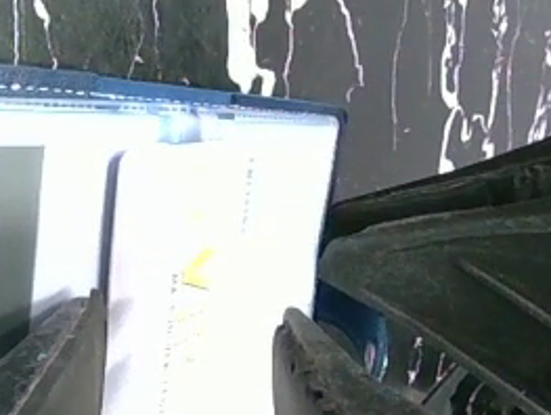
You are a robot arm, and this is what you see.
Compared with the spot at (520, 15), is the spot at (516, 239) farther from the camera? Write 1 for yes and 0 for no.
0
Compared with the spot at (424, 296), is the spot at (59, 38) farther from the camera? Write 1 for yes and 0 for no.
0
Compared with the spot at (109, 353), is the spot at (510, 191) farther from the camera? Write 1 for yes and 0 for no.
1
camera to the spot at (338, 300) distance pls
25.3 centimetres
